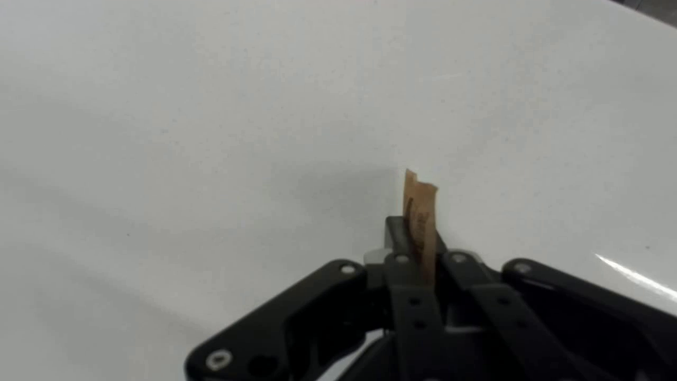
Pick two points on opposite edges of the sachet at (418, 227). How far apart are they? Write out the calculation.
Physical size ≈ 1.2 cm
Opposite edges: (406, 227), (436, 227)
Size in the image = 436 - 406 = 30 px
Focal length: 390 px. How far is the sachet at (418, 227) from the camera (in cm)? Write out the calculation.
Depth = focal length * physical size / size in the image = 390 * 1.2 / 30 = 15.6 cm
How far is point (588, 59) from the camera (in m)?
0.154
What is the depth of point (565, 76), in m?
0.157
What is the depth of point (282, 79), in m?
0.176
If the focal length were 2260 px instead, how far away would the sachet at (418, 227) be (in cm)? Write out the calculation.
Depth = focal length * physical size / size in the image = 2260 * 1.2 / 30 = 90.4 cm
